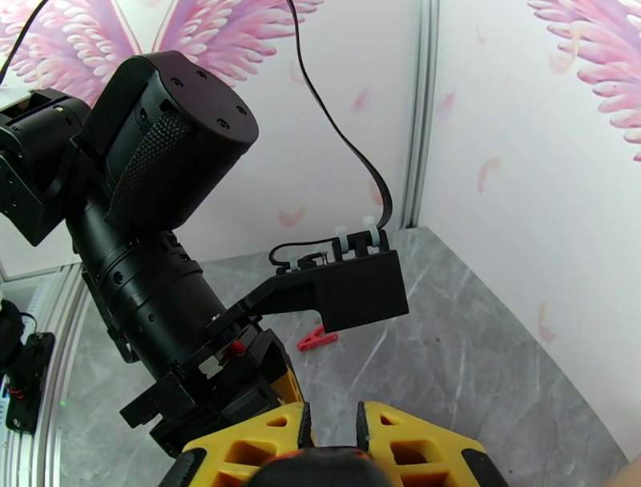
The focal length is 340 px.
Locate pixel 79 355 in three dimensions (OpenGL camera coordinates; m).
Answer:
(-0.383, -0.166, -0.378)

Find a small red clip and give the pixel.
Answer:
(318, 340)

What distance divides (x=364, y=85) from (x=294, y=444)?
63.3 centimetres

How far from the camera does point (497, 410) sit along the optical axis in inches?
13.42

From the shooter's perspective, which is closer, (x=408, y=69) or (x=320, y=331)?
(x=320, y=331)

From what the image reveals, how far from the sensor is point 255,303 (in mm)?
147

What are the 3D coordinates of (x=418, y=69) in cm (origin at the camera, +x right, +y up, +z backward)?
(17.5, 35.3, -58.9)

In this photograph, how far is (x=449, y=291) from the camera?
535 mm

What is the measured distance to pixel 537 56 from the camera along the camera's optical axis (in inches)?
13.69

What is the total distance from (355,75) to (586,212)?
1.516ft

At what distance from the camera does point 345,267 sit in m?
0.149

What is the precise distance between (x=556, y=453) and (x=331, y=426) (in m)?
0.287

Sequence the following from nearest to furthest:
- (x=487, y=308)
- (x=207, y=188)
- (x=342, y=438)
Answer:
(x=207, y=188)
(x=342, y=438)
(x=487, y=308)

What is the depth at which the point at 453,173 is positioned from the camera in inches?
23.75

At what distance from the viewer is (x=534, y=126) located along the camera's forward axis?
394mm

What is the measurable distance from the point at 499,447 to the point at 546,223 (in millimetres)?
307

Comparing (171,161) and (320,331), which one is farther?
(320,331)

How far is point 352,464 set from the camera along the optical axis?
51mm
